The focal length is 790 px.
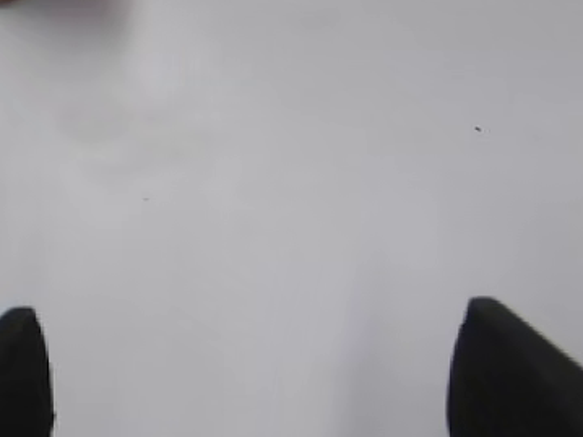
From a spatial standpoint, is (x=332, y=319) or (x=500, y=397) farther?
(x=332, y=319)

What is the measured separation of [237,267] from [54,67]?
109 millimetres

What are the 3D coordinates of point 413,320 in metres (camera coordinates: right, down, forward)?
(0.047, 0.040, 0.313)

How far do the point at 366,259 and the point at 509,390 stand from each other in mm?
214

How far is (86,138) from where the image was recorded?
1.040 ft

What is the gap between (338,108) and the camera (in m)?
0.314

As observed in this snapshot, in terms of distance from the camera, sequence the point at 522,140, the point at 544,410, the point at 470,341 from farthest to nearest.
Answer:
the point at 522,140 > the point at 470,341 > the point at 544,410

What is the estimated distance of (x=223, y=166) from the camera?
0.315 m

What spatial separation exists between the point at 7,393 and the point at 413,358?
228 mm

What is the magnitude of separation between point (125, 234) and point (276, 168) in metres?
0.066

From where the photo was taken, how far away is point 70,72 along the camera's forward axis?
317mm

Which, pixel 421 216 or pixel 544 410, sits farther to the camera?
pixel 421 216

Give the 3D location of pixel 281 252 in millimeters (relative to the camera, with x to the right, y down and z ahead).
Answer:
(-4, 13, 315)

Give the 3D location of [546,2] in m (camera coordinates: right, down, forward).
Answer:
(0.098, -0.083, 0.311)

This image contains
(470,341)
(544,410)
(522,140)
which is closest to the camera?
(544,410)

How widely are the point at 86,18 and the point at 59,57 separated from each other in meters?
0.019

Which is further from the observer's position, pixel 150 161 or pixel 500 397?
pixel 150 161

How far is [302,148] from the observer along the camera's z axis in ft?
1.031

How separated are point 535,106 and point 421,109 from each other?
43mm

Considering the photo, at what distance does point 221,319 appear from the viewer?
315 mm

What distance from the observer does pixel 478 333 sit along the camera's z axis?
10.9cm

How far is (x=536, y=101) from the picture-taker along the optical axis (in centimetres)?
31.1

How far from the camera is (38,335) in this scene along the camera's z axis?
0.117 meters
